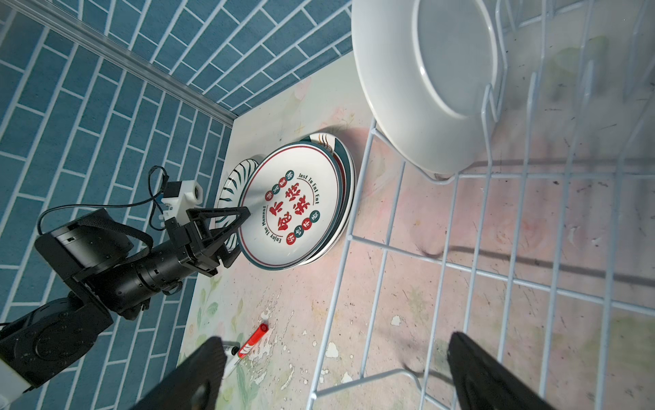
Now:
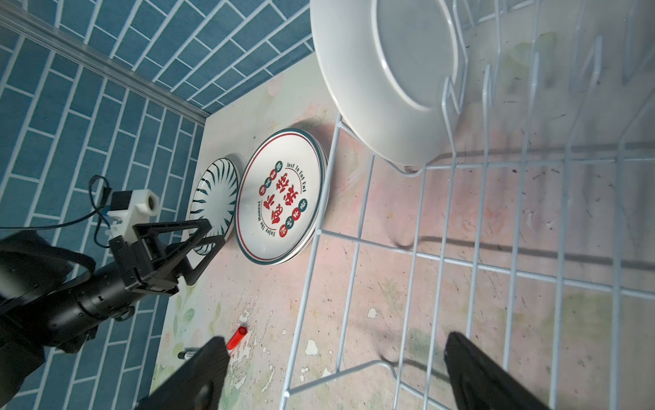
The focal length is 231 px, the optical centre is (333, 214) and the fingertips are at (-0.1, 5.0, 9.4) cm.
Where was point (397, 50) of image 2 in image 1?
[435, 55]
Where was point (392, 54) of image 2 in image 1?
[430, 60]
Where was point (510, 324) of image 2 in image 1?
[548, 344]
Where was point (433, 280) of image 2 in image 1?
[462, 292]
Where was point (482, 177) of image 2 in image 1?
[520, 187]
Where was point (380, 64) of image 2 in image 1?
[418, 69]
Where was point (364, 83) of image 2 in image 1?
[401, 89]
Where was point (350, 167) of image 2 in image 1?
[376, 172]
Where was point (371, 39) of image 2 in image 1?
[410, 43]
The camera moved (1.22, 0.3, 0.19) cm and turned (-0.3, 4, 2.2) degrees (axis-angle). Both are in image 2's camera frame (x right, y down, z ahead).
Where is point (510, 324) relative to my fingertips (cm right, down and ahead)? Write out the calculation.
Match in image 1: (548, 344)
Lens distortion: small
With the camera's turn undone = (548, 344) rotated by (0.3, -4, -2.2) degrees = (524, 327)
Parallax in x = 524 − 510 = 14 px
Pixels from centre = 524 − 333 = 191 px
Depth = (focal length × move right − pixels from centre × move ahead) / parallax = (231 × 1.22 − 191 × 0.19) / 14 = (281.82 − 36.29) / 14 = 245.53 / 14 = 17.5 cm
Right of the camera ≈ 13.5 cm
Down from the camera ≈ 7.8 cm
From the fingertips = (right, down, depth) − fingertips = (13.5, 7.8, 17.5) − (-0.1, 5.0, 9.4) = (13.6, 2.8, 8.1) cm
Between the fingers? no
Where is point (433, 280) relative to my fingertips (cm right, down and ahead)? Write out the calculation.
Match in image 1: (462, 292)
Lens distortion: small
With the camera's turn undone = (462, 292) rotated by (0.3, -4, -2.2) degrees = (444, 283)
Parallax in x = 444 − 433 = 11 px
Pixels from centre = 444 − 333 = 111 px
Depth = (focal length × move right − pixels from centre × move ahead) / parallax = (231 × 1.22 − 111 × 0.19) / 11 = (281.82 − 21.09) / 11 = 260.73 / 11 = 23.7 cm
Right of the camera ≈ 10.3 cm
Down from the camera ≈ 6.3 cm
From the fingertips = (right, down, depth) − fingertips = (10.3, 6.3, 23.7) − (-0.1, 5.0, 9.4) = (10.4, 1.3, 14.3) cm
Between the fingers? no
